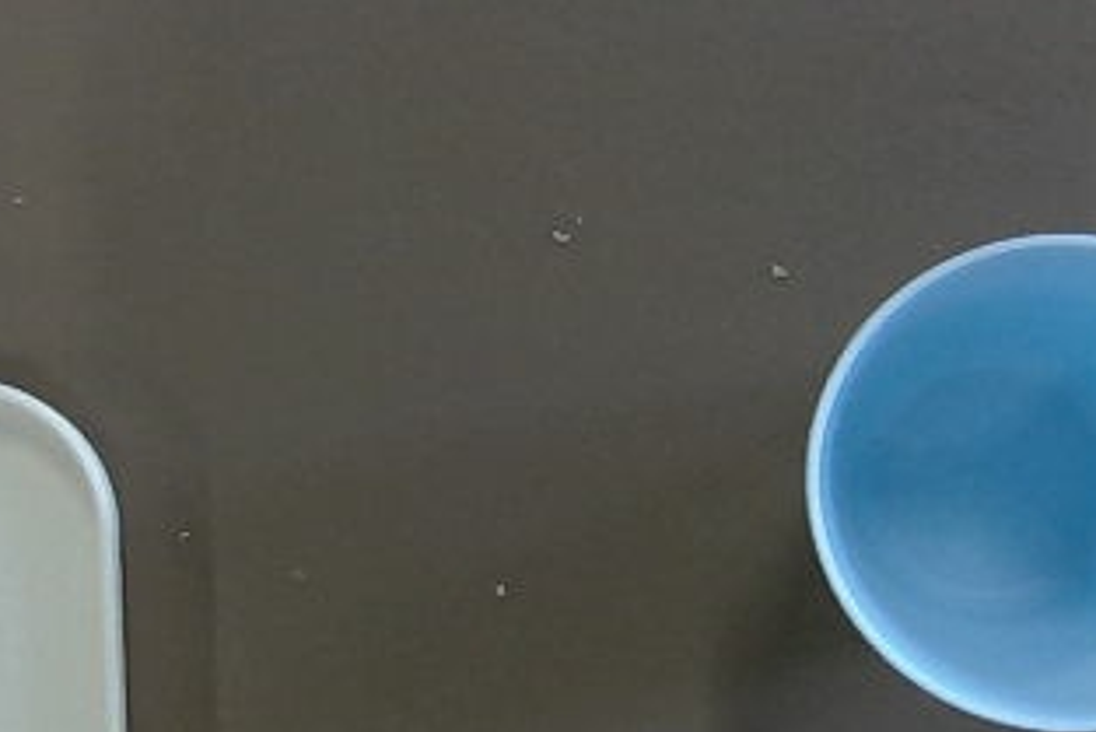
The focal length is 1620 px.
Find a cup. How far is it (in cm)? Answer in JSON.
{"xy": [1066, 464], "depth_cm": 32.6}
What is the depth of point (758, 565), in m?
0.339
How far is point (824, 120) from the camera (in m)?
0.336
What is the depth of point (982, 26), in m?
0.330
